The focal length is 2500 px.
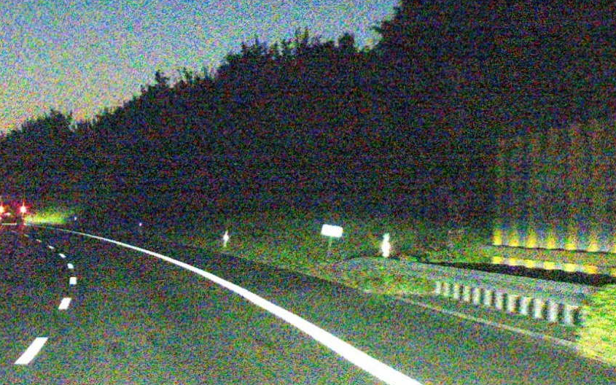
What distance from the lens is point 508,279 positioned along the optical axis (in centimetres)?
4262

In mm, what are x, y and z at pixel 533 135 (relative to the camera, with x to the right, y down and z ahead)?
(5194, -1304, 57654)

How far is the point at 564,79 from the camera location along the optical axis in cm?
6294

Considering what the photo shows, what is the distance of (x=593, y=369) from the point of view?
26.8 m

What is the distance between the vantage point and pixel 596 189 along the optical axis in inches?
1691

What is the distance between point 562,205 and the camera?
4692 centimetres

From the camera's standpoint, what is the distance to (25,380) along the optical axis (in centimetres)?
2499

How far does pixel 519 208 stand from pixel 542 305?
407 inches

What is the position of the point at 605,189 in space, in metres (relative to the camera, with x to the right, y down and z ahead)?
(5.06, -0.04, 42.77)

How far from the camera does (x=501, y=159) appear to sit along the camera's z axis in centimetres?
5239

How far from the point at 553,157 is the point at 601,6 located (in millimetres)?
15812

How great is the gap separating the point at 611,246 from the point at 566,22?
22.5 meters

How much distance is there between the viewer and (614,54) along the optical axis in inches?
2310

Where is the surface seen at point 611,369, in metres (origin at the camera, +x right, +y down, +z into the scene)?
(3.24, 1.88, 26.76)

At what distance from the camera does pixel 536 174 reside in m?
48.9
